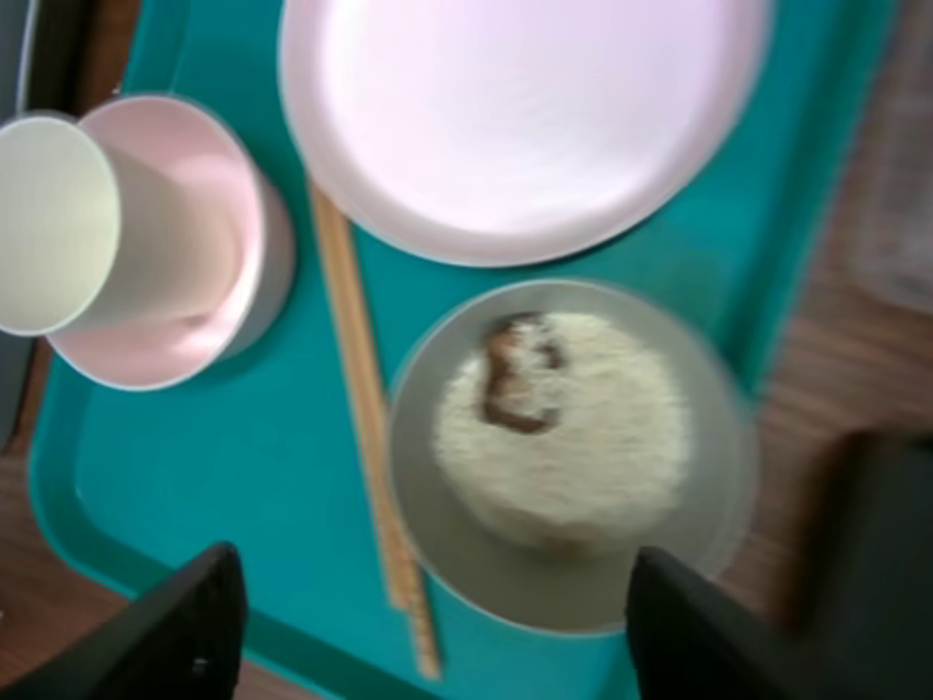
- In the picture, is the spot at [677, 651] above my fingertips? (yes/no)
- No.
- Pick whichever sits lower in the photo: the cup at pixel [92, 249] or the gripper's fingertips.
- In the photo, the gripper's fingertips appear lower than the cup at pixel [92, 249].
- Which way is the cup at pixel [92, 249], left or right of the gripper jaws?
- left
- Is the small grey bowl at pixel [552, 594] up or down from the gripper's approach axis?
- Move the gripper down.
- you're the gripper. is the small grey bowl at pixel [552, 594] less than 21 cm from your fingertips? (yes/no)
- Yes
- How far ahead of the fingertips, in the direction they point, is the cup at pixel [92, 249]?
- 5.5 in more.
